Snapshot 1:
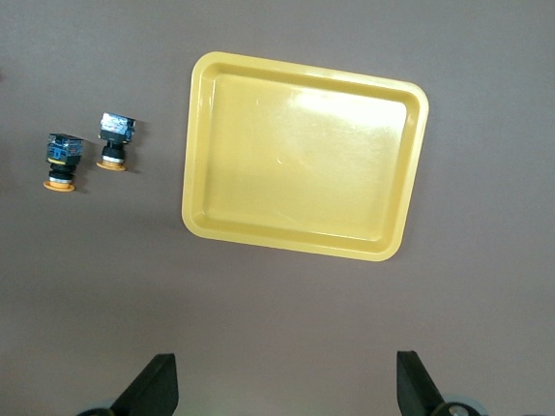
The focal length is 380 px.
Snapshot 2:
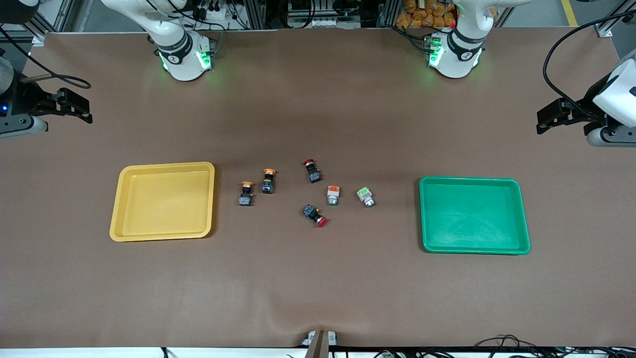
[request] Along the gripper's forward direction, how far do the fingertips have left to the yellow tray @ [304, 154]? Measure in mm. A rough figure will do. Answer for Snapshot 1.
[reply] 411 mm
